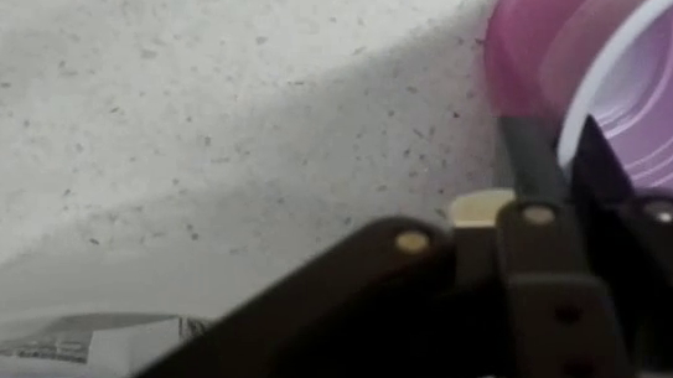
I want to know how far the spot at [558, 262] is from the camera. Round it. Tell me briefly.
12 cm.
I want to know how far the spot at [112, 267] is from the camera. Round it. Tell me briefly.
28 cm.
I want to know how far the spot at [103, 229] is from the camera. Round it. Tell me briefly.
28 cm.
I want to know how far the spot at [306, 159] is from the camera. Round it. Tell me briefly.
28 cm.
